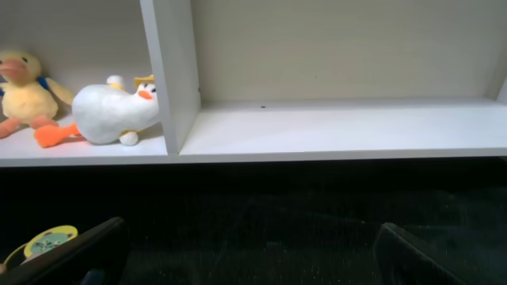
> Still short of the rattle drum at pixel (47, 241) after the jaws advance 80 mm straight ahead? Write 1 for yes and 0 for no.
1
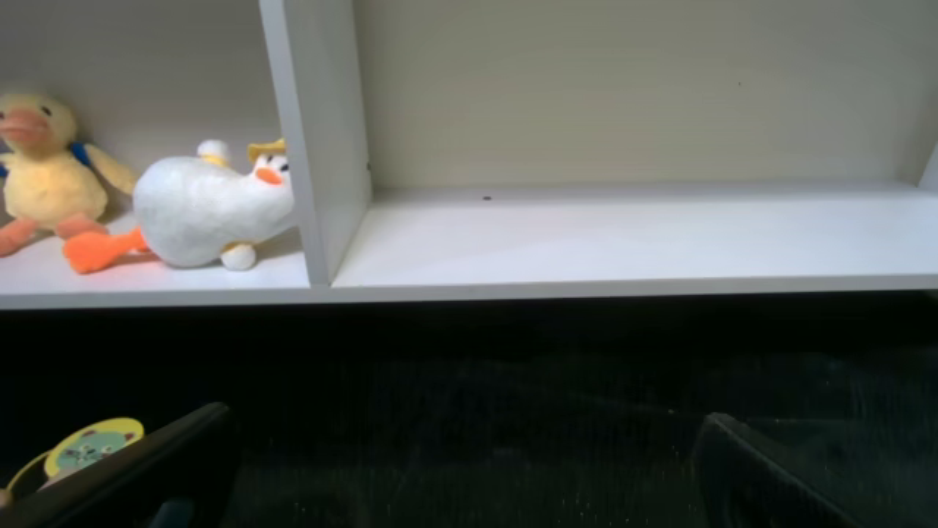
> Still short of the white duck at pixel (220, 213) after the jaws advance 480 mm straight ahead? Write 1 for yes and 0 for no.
0
